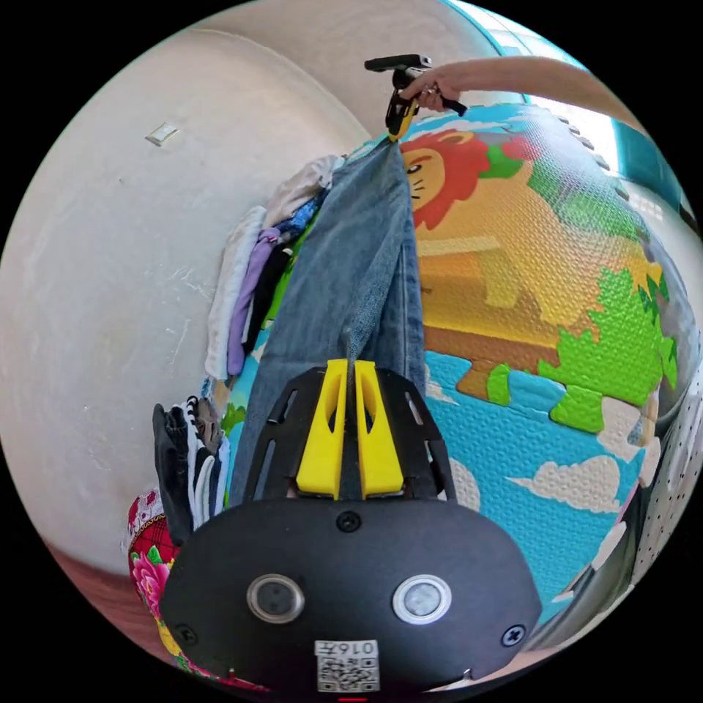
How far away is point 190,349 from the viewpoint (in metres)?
0.72

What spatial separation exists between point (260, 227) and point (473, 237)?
588mm

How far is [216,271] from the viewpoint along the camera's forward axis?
0.73 m

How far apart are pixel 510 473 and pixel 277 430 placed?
0.18 metres

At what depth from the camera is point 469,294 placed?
7.91 inches

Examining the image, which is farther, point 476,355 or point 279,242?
point 279,242

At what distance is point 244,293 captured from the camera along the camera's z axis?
50.8cm

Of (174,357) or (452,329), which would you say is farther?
(174,357)

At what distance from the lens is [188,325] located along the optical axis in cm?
69.7

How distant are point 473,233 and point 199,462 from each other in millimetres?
723

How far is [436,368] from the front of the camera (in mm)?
204

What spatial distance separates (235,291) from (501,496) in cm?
66.9

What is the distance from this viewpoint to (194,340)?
28.63 inches

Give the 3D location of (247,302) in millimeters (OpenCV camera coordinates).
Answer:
(-294, -156, 515)

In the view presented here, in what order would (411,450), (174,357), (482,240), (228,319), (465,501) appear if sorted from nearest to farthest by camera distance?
1. (411,450)
2. (465,501)
3. (482,240)
4. (228,319)
5. (174,357)

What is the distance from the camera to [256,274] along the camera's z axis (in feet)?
1.68

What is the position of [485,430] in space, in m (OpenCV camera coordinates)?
(0.117, 0.064, 0.157)

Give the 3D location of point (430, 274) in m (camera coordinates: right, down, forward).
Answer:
(0.096, -0.107, 0.241)

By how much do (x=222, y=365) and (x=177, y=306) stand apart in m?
0.45

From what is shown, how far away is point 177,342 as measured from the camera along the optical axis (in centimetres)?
67.5

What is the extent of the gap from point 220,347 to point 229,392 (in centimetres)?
16.0

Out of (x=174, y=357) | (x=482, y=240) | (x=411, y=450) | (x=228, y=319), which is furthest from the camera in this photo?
(x=174, y=357)
